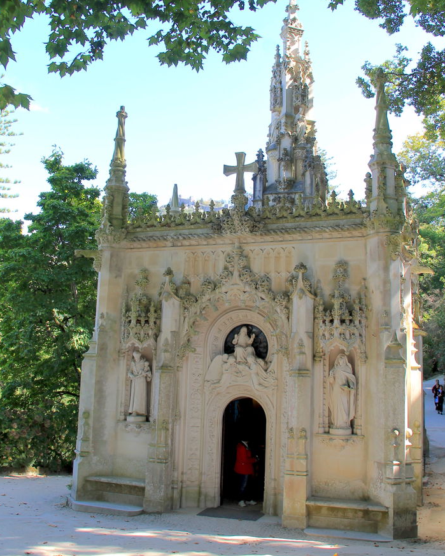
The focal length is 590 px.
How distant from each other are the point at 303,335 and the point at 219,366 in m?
2.21

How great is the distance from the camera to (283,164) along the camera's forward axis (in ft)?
69.6

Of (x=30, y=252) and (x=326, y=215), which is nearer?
(x=326, y=215)

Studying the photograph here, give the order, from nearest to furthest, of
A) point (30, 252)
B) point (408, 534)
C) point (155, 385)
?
point (408, 534) → point (155, 385) → point (30, 252)

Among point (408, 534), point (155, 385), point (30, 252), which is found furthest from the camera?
point (30, 252)

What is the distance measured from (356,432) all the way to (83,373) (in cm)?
628

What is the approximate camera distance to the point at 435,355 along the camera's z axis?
35755mm

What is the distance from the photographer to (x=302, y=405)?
12.0m

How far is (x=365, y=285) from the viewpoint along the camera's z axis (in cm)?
1218

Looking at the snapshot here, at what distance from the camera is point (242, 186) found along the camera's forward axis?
13583 mm

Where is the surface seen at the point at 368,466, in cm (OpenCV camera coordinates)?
(288, 371, 1174)

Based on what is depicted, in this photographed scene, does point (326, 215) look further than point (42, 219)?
No

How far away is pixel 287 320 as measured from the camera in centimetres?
1255

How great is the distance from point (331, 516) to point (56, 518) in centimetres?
543

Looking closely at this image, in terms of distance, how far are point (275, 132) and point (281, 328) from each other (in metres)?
11.4

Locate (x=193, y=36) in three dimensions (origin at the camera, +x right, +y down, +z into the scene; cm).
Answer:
(-45, -376, 914)

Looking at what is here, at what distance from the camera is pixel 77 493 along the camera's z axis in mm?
13374

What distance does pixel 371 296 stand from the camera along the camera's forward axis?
12079 millimetres

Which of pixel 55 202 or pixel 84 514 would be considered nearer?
pixel 84 514

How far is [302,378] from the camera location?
39.4 feet

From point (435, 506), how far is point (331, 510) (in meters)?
3.19

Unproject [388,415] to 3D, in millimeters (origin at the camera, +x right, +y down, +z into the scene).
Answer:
(3164, 2632, 11365)

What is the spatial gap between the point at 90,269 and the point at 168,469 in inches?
344
